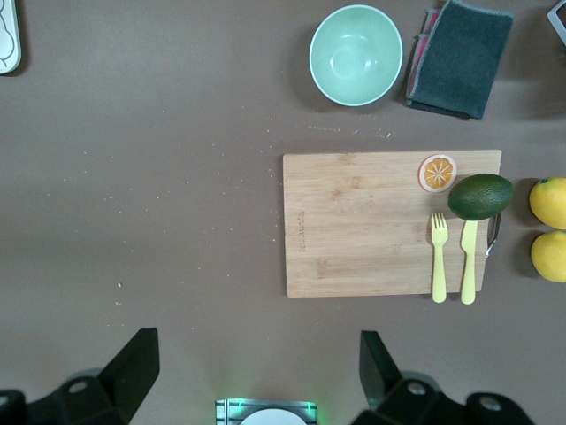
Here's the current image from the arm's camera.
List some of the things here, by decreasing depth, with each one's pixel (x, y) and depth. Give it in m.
yellow knife: [468, 242], 0.543 m
wooden cutting board: [356, 224], 0.538 m
yellow fork: [439, 233], 0.530 m
orange slice: [437, 173], 0.512 m
mint green bowl: [355, 57], 0.479 m
dark teal cloth: [455, 72], 0.475 m
green avocado: [479, 197], 0.469 m

